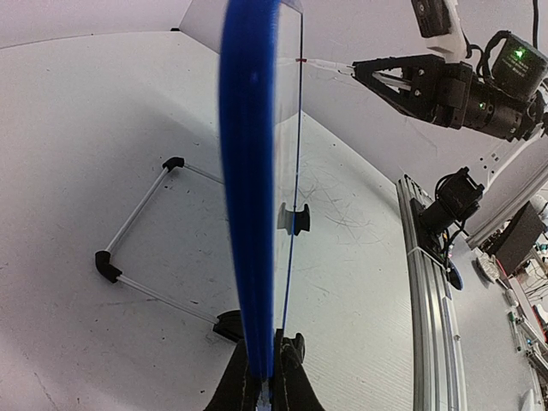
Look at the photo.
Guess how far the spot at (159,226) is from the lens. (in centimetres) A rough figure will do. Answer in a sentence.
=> From the viewpoint of this photo, the spot at (159,226) is 24 centimetres away.
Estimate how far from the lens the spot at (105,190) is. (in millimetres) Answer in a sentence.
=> The spot at (105,190) is at a depth of 237 millimetres.
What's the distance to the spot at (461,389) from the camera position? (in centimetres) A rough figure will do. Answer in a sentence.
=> The range from the camera to the spot at (461,389) is 27 centimetres.
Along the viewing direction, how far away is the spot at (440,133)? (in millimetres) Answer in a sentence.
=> The range from the camera to the spot at (440,133) is 632 millimetres.
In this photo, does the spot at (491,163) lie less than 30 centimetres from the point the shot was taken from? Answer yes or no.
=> No.
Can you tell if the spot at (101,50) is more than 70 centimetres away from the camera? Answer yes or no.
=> No.
